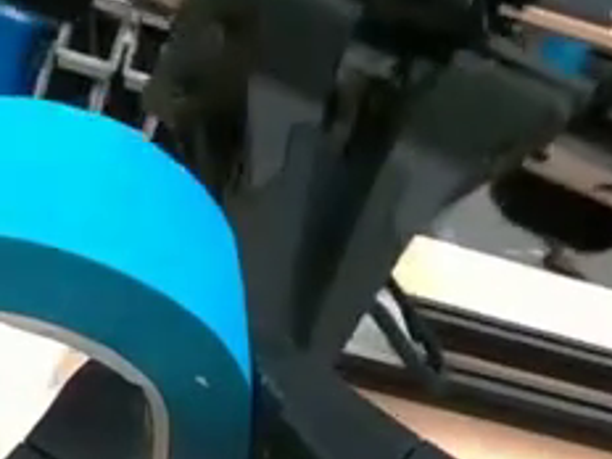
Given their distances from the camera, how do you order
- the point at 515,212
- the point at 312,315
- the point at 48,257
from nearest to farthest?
the point at 48,257
the point at 312,315
the point at 515,212

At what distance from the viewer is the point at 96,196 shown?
8.6 cm

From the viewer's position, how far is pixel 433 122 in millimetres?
184

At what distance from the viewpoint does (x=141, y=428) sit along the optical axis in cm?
7.6

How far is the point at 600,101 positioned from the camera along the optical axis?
212 mm

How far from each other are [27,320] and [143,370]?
0.013 metres

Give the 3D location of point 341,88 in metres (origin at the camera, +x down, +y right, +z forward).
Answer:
(-0.030, 0.007, 0.189)

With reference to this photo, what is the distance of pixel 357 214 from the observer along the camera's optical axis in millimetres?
178

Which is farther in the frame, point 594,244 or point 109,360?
point 594,244

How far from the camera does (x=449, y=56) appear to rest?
186 mm

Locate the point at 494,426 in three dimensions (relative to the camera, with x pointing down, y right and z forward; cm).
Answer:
(10.5, 9.7, 49.1)

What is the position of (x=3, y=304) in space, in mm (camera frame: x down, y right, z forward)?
(7, -29, 80)

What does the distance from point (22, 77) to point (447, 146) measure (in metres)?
1.987

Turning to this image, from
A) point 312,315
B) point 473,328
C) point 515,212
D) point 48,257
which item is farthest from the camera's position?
point 473,328

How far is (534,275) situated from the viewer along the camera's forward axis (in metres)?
0.650

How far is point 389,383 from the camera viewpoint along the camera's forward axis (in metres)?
0.469

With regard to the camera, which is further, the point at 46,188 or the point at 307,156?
the point at 307,156

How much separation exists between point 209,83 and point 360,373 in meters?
0.298

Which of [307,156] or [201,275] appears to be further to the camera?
[307,156]

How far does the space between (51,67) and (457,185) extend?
75.56 inches

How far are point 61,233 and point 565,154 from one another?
16.3 centimetres

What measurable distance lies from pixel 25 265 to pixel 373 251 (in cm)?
10.7

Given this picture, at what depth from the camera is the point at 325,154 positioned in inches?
7.18
